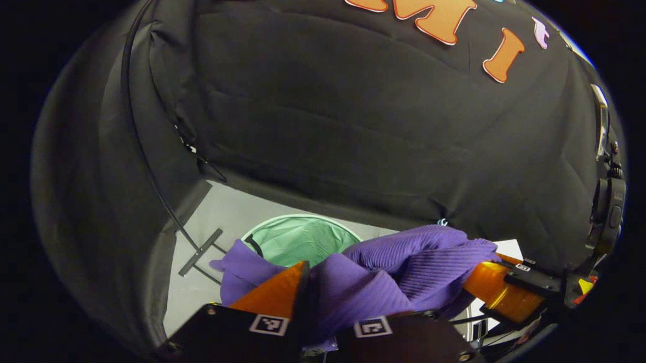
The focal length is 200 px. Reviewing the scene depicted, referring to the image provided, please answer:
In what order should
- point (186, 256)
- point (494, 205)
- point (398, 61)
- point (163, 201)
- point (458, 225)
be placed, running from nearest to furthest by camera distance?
1. point (163, 201)
2. point (398, 61)
3. point (186, 256)
4. point (494, 205)
5. point (458, 225)

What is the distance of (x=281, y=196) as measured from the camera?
2.816ft

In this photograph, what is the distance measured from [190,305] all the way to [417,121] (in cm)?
104.6

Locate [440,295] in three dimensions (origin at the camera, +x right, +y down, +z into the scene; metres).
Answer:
(0.095, 0.105, 0.116)

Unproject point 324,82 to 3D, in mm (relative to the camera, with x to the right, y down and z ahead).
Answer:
(4, -338, 534)

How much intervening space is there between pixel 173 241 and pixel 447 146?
1.11m

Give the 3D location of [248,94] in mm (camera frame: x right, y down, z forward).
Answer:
(-253, -331, 582)

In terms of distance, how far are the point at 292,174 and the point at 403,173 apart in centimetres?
45.8

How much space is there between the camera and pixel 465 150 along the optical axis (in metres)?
0.61

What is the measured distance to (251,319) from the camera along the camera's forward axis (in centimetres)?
6.8

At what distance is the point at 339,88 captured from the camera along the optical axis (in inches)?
21.52

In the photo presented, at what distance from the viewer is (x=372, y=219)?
943mm

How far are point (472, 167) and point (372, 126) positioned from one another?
18.43 inches

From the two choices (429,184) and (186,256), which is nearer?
(186,256)

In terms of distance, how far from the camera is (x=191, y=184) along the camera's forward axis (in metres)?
0.71

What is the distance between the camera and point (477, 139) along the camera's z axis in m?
0.56

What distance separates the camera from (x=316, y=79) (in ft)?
1.73

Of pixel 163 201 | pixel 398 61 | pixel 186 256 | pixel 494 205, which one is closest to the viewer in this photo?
pixel 163 201

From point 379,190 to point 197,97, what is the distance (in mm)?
875

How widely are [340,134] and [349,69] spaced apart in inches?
10.00

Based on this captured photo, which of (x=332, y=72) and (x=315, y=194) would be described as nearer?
(x=332, y=72)

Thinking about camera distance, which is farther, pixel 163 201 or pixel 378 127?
pixel 378 127

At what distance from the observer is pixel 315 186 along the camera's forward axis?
87.6cm
